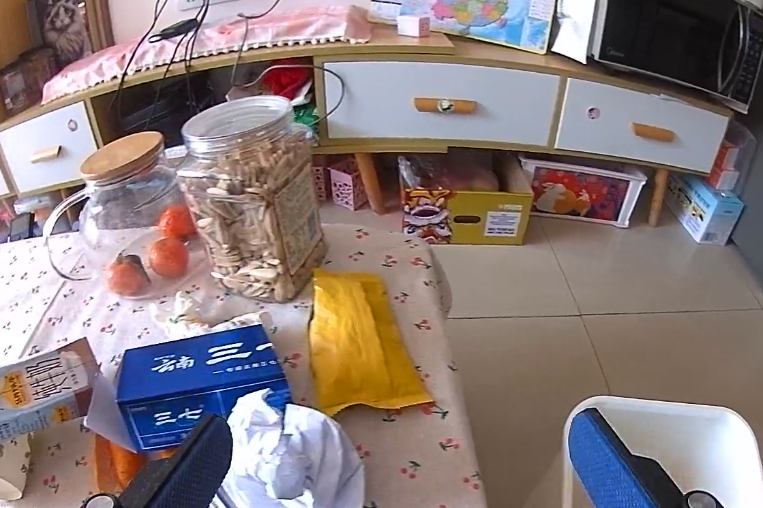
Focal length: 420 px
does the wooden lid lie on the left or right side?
left
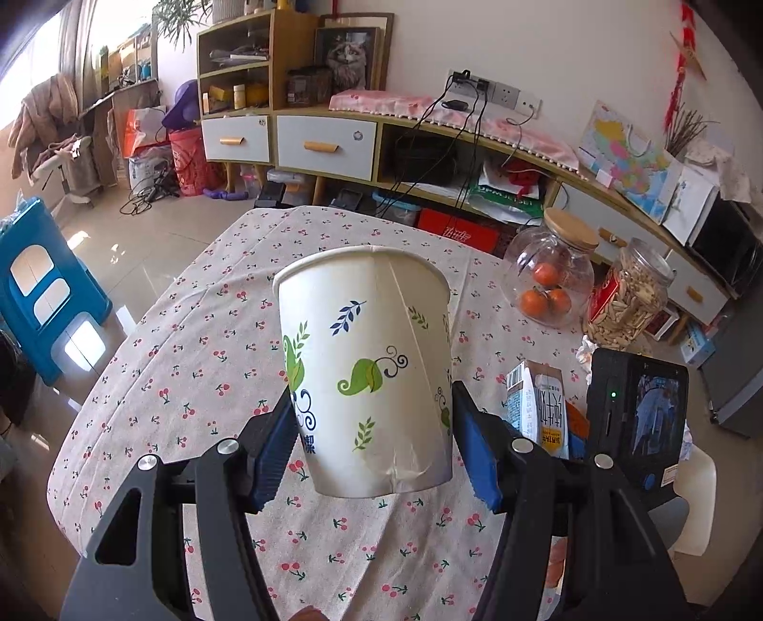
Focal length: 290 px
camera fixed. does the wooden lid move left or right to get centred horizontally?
left
